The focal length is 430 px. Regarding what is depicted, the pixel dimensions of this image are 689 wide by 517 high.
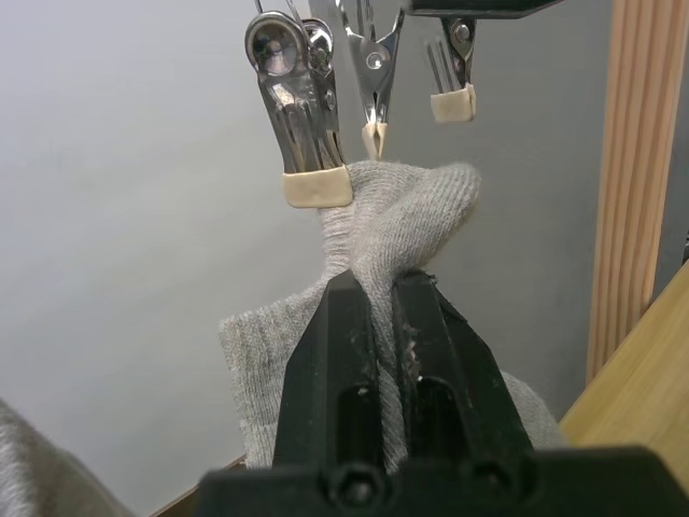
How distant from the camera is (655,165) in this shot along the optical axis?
30.1 cm

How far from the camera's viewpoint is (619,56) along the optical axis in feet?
0.959

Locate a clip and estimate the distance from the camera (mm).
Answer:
[307, 183], 115 mm

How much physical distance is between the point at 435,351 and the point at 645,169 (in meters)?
0.321

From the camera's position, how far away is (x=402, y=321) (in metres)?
0.076

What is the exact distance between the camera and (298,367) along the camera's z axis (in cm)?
7.4

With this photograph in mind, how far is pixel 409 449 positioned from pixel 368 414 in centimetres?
1.1

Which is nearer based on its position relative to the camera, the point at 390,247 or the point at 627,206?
the point at 390,247

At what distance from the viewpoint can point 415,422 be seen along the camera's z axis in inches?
2.57

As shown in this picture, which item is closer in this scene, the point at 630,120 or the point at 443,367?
the point at 443,367

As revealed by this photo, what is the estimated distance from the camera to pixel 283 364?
98 millimetres

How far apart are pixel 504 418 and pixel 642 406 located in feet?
0.830

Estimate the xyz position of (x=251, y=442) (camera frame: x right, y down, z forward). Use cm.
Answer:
(-2.2, 4.2, 9.4)

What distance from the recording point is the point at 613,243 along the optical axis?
331 mm

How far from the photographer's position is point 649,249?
0.323 m

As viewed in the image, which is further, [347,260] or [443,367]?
[347,260]

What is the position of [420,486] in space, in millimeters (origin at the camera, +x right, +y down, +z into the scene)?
(9, 27, 50)
